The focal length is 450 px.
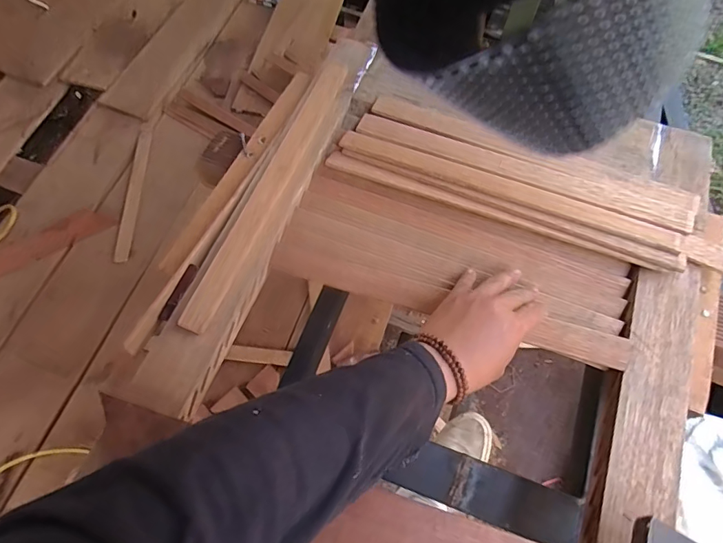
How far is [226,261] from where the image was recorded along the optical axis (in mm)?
480

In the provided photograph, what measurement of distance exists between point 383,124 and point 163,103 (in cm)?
89.9

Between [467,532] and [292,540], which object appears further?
[467,532]

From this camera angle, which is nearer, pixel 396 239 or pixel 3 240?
pixel 396 239

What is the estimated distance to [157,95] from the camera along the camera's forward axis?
1.21 metres

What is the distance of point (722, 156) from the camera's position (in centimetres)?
199.1

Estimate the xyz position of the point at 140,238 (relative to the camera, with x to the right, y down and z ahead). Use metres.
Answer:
(-0.527, -0.080, 1.065)

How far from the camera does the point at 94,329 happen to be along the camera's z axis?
1.02 meters

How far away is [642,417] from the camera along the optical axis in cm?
41.4

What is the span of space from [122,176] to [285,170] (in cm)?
79.1

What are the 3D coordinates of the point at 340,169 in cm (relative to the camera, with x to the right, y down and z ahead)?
(-2.5, -12.3, 53.7)

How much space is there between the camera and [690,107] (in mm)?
2065

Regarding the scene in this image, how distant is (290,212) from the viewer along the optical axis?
518mm

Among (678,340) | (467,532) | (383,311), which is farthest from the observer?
(383,311)

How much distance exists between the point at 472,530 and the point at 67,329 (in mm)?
977

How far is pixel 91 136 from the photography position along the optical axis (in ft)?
3.88

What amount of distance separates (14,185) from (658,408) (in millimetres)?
1474

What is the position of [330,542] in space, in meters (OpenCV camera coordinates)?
(-0.026, 0.224, 0.371)

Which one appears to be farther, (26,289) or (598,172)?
(26,289)

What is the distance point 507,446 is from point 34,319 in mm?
1416

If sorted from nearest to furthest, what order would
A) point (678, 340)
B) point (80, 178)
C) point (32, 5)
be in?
point (678, 340) → point (80, 178) → point (32, 5)

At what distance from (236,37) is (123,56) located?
0.33m

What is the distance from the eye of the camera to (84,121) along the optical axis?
1.22 m
